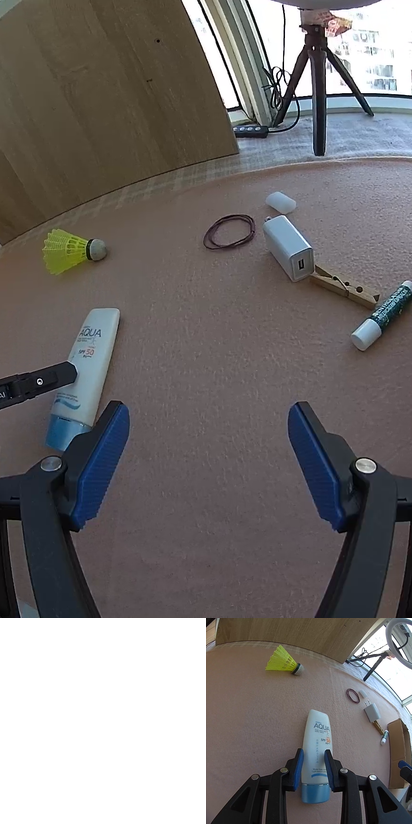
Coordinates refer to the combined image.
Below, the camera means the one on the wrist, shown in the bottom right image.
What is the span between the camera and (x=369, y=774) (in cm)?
17.7

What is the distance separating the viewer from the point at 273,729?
141 millimetres

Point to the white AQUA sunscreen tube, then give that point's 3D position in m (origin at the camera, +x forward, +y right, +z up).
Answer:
(317,738), at (0.135, 0.012, -0.025)

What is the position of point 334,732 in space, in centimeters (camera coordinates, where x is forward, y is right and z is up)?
(18.0, 4.8, -2.2)

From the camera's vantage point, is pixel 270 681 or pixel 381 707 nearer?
pixel 270 681

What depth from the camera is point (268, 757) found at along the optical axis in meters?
0.122

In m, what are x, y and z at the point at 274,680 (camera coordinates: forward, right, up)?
(0.177, -0.070, 0.083)

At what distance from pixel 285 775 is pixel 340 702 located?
0.201 m

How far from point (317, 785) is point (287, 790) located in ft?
0.181

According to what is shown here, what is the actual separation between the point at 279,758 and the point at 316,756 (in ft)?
0.174

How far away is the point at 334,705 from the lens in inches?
8.23

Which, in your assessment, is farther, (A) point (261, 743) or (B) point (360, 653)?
(B) point (360, 653)

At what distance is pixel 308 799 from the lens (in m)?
0.095

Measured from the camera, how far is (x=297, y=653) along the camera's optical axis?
251 mm

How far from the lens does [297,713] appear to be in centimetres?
16.7

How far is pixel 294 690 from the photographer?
0.184m

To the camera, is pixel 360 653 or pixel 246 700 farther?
pixel 360 653

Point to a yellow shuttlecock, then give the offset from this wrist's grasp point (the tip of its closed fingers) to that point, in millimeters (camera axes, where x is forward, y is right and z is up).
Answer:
(283,661), offset (31, -56, 156)

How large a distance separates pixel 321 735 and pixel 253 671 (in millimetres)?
189
